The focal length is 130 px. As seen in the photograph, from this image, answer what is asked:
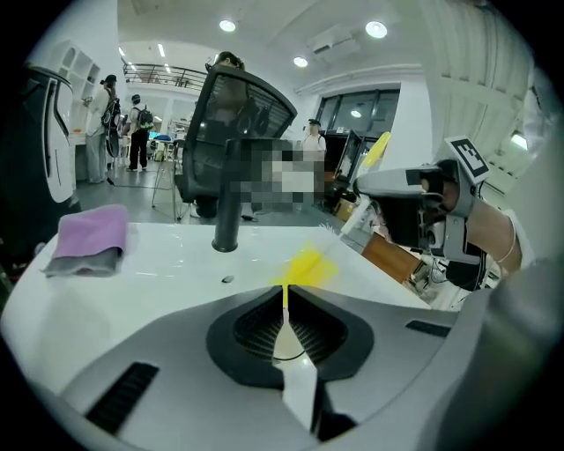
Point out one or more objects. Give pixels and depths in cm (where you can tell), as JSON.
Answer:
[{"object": "yellow handle", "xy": [378, 151], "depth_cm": 14.6}, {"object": "black faucet", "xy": [227, 198], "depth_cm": 18.5}, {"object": "folded purple cloth", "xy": [92, 239]}]

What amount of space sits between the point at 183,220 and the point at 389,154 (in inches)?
169.06

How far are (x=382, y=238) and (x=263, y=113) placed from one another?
1098mm

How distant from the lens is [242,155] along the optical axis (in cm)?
16.1

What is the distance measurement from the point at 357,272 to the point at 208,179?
0.70 m

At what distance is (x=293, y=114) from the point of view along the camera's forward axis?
0.59 meters

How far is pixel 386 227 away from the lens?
154 mm

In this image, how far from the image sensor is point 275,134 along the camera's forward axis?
2.177 ft

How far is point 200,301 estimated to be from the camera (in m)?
0.13

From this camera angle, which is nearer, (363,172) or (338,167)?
(363,172)

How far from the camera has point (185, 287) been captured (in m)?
0.14

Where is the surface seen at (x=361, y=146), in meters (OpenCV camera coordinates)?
(2.494, -2.411, 3.508)

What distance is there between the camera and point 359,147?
3.54 meters

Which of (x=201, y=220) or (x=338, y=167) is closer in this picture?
(x=201, y=220)

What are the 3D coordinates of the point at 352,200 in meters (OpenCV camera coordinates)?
(1.724, -0.560, 3.069)

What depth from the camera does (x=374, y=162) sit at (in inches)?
5.90

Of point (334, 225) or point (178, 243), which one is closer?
point (178, 243)

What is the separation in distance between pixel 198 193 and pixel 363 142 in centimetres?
479.1
